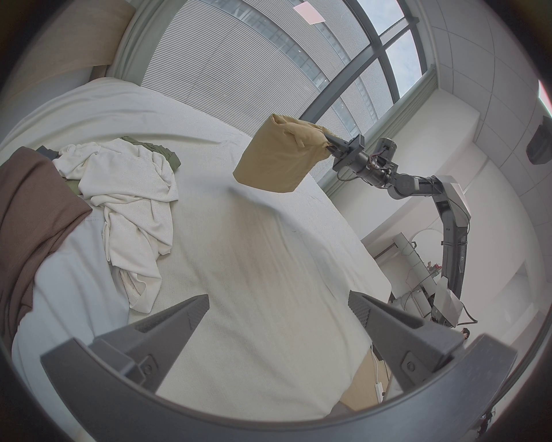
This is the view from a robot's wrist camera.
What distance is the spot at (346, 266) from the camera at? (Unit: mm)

569

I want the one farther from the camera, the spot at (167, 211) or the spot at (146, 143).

spot at (146, 143)

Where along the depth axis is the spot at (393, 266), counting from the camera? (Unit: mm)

1932

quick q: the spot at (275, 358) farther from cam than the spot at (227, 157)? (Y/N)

N.

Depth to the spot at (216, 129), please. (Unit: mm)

690

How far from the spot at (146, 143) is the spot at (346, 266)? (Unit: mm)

783

